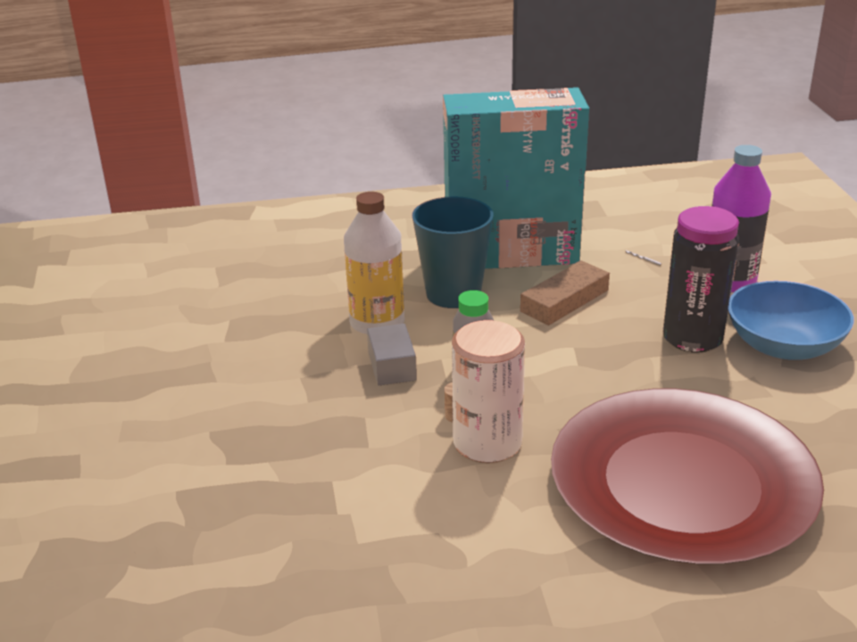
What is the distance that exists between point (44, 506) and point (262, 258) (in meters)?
0.474

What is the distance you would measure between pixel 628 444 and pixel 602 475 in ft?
0.181

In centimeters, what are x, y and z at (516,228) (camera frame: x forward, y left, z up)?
(129.6, -10.5, 11.1)

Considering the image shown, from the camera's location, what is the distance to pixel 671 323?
45.46 inches

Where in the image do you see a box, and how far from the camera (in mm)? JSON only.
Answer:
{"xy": [564, 292], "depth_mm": 1224}

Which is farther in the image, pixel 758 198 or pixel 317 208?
pixel 317 208

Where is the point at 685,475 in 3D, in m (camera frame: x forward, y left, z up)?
(0.989, -0.234, -0.141)

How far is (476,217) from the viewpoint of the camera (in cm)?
125.4

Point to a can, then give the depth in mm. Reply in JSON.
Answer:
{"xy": [487, 390], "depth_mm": 967}

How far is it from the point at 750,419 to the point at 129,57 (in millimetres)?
1843

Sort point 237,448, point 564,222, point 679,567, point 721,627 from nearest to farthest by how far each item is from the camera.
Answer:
point 721,627
point 679,567
point 237,448
point 564,222

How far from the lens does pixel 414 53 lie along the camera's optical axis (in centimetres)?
452.0

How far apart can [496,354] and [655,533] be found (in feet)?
0.670

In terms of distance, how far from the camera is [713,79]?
4174 millimetres

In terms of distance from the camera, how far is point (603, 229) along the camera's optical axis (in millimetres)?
1403

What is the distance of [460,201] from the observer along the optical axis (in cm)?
125.7

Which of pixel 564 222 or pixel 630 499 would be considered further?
pixel 564 222

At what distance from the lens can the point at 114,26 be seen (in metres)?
2.397

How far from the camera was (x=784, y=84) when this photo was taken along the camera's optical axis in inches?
162.04
